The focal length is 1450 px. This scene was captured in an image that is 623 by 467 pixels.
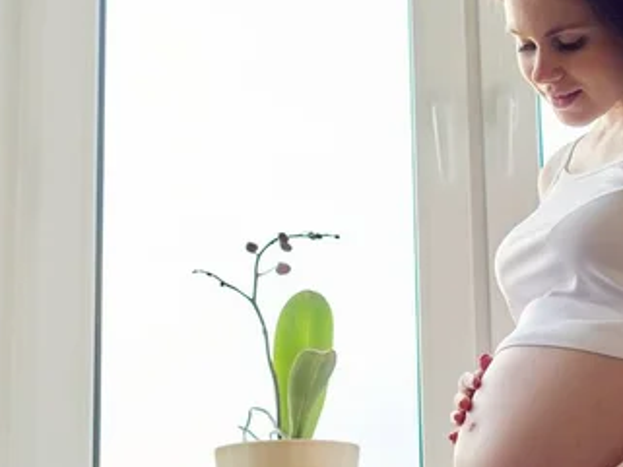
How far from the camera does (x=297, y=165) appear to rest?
1794mm

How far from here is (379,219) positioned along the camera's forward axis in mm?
1775

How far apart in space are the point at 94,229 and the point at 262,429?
0.31 meters

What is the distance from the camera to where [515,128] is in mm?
1752

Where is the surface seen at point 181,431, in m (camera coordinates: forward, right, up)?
(1.73, -0.15, -0.23)

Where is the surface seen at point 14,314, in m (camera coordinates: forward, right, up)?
(1.73, -0.35, -0.10)

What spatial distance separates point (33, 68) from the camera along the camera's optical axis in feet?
5.86

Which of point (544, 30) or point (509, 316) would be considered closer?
point (544, 30)

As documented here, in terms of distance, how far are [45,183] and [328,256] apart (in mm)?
348

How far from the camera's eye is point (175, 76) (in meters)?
1.82

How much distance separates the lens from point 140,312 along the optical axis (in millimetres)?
1752

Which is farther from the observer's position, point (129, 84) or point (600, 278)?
point (129, 84)

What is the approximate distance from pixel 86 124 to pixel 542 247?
0.73 meters

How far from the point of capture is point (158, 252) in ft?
5.80

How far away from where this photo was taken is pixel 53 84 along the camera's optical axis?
1776 millimetres

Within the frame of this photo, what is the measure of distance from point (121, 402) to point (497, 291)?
0.46 m

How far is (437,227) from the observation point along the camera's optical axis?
174 centimetres

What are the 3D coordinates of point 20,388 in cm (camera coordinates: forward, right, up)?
(171, -34, -18)

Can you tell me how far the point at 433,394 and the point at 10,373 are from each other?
493 mm

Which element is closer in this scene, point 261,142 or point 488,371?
point 488,371

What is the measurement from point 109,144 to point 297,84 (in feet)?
0.80
